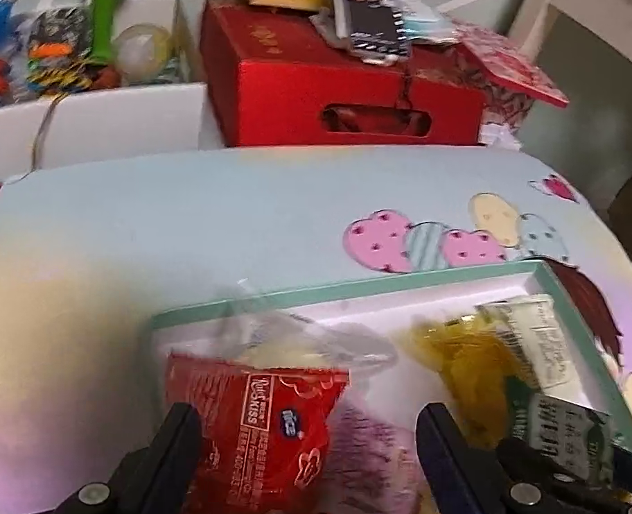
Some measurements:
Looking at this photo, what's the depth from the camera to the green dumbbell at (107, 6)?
Roughly 45.7 cm
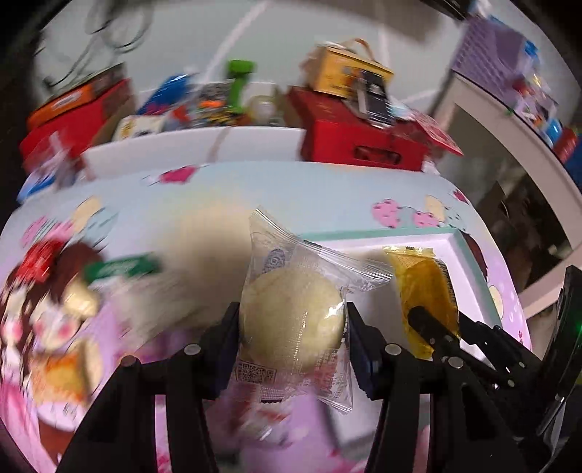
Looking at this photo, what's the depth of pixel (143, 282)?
Roughly 16.2 cm
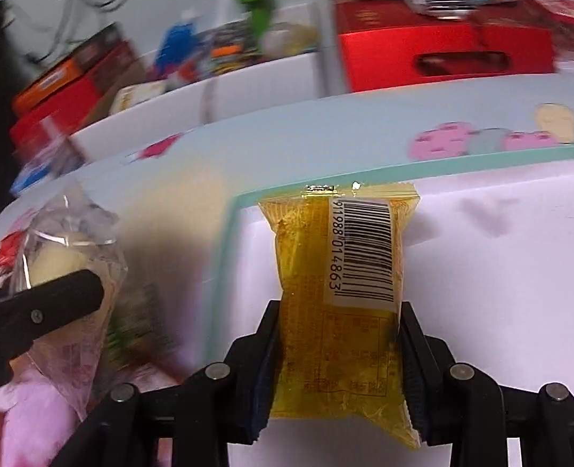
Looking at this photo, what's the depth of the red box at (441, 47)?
Roughly 35.2 cm
